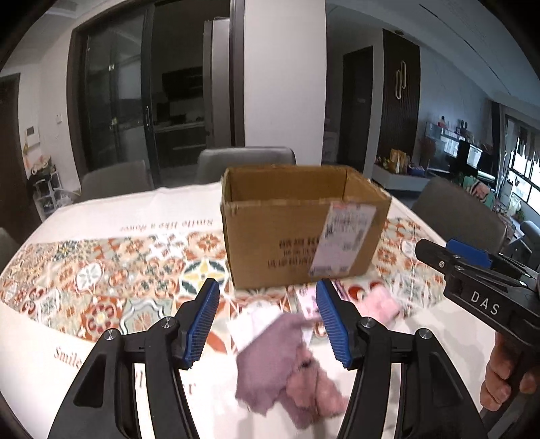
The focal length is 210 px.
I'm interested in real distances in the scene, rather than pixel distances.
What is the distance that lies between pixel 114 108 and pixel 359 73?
3.116 m

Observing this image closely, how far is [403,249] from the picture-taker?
0.394 metres

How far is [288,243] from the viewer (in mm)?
268

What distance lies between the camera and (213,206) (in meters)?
0.558

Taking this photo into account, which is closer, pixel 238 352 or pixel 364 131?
pixel 238 352

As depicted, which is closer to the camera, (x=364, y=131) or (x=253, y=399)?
(x=253, y=399)

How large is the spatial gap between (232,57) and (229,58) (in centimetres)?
5.2

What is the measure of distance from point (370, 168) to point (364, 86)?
124.5 cm

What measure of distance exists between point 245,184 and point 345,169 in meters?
0.193

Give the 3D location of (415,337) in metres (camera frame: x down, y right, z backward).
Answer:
(0.045, 0.062, -0.062)

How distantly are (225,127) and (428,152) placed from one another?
8.435ft

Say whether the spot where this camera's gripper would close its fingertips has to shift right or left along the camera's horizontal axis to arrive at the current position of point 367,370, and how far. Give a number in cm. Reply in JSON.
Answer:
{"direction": "right", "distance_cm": 3.4}

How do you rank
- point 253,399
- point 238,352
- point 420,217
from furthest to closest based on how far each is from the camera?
point 420,217 > point 238,352 > point 253,399

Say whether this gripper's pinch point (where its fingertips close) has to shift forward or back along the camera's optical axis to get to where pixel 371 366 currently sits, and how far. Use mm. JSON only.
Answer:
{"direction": "back", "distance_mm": 77}

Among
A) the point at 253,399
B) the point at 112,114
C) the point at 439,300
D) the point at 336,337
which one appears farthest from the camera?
the point at 112,114

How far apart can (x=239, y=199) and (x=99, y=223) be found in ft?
1.590

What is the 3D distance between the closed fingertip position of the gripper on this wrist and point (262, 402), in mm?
143

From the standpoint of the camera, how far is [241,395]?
0.524ft

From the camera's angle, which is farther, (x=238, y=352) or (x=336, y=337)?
(x=238, y=352)

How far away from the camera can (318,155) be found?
1.499 meters

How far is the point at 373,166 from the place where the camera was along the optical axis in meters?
2.356

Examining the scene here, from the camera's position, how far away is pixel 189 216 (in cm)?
51.1

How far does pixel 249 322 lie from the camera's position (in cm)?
26.7

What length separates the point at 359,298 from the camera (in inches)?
11.69

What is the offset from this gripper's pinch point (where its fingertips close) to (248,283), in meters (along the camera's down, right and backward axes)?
(0.045, -0.028, -0.173)

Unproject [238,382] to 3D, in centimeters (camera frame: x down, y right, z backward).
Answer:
(15.9, -3.0, -17.2)

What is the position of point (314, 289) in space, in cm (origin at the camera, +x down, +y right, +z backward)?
(8.5, 6.7, -28.3)
